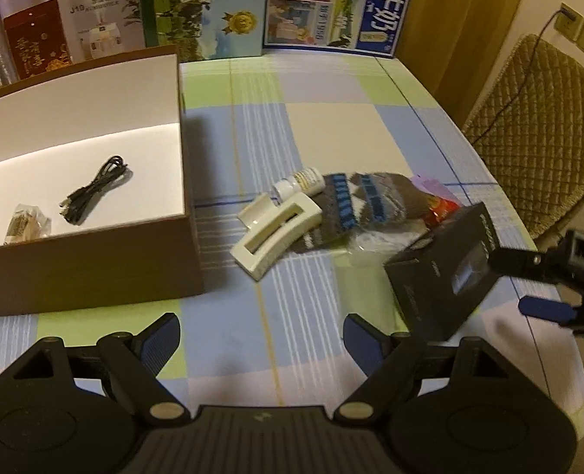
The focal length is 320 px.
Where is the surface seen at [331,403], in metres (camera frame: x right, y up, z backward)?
(0.034, -0.131, -0.232)

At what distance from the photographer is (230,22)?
1.437ft

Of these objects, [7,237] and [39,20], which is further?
[39,20]

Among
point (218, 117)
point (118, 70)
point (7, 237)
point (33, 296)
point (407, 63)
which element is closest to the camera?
point (33, 296)

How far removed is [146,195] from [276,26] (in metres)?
0.405

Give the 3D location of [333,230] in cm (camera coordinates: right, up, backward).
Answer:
(3.8, 0.6, -29.2)

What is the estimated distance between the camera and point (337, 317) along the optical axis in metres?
0.275

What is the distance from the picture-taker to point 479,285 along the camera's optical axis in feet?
0.848

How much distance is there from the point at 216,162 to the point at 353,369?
0.262m

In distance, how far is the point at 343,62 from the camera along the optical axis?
53.6 cm

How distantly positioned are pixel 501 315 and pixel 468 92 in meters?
0.843

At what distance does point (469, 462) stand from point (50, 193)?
416mm

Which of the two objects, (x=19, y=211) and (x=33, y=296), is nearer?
(x=33, y=296)

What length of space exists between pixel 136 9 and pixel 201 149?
276 mm

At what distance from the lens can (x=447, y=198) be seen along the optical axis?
35.0cm

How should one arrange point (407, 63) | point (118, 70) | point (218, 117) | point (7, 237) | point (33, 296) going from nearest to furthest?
point (33, 296)
point (7, 237)
point (118, 70)
point (218, 117)
point (407, 63)

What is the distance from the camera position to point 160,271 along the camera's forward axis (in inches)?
8.54

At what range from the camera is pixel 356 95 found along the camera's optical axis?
47.4cm

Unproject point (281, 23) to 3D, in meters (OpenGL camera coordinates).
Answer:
(-0.011, 0.387, -0.493)

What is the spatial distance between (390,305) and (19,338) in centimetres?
35.3

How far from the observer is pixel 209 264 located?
0.940 ft

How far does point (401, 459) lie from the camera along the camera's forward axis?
0.046m

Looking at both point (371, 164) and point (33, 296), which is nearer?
point (33, 296)
